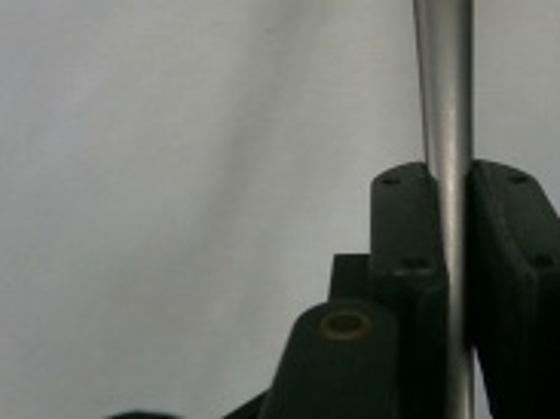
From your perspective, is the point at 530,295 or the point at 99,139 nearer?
the point at 530,295

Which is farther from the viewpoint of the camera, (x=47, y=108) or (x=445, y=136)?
(x=47, y=108)

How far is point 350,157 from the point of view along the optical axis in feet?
0.520

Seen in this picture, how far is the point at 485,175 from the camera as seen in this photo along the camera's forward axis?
88 millimetres

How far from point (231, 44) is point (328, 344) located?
109mm

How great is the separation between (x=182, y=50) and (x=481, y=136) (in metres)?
0.075

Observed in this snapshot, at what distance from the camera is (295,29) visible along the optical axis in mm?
160

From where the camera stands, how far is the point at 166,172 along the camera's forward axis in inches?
6.23

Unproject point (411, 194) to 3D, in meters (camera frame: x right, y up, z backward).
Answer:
(0.018, 0.002, -0.087)

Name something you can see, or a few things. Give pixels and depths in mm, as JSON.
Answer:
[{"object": "fork", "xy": [445, 81], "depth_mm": 87}]

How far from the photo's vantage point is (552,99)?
15.9 centimetres

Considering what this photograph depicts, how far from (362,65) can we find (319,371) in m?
0.110

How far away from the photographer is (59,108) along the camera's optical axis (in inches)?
6.29

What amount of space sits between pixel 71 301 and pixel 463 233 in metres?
0.101

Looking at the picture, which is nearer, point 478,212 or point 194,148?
point 478,212

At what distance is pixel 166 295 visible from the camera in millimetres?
157

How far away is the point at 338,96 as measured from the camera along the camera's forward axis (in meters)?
0.159

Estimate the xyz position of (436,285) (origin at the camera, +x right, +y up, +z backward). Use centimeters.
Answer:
(1.7, -0.8, -7.1)
